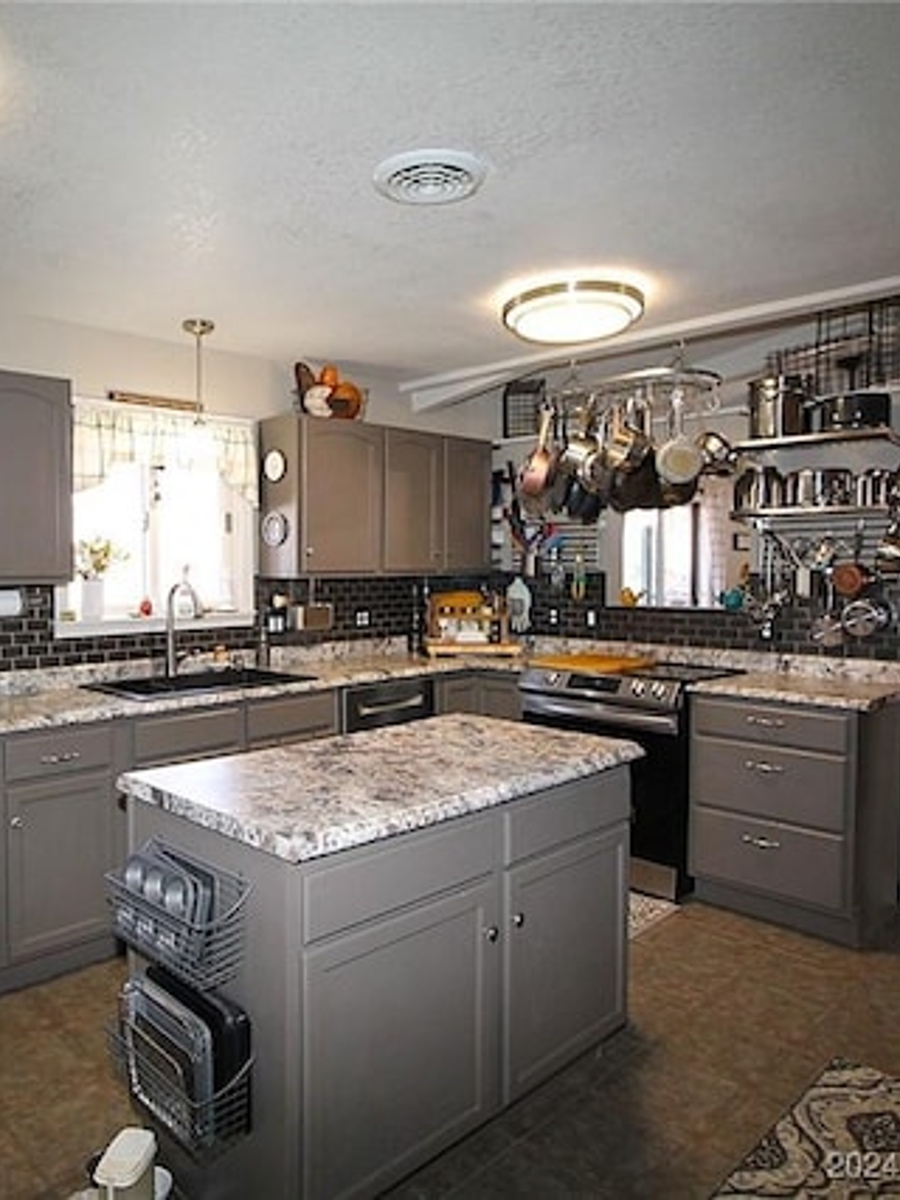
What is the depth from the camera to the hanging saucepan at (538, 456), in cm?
340.0
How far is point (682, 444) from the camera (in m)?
3.176
